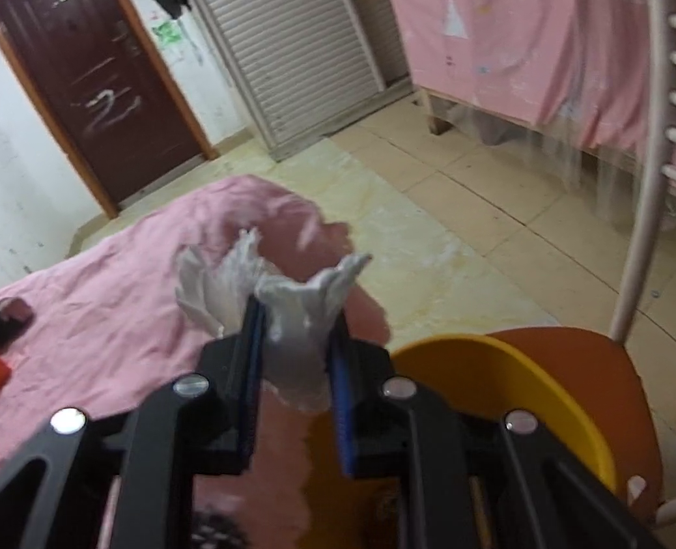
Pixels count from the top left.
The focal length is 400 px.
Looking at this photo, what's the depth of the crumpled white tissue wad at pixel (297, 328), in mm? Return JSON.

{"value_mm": 109}

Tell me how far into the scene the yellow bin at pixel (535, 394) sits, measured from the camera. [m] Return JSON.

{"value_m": 0.265}

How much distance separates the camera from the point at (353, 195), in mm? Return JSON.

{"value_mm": 1663}

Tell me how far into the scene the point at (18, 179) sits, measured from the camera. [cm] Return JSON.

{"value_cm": 187.9}

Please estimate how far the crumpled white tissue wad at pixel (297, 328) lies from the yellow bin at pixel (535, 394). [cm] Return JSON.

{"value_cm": 23.5}

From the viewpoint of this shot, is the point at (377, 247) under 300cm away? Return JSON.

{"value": true}

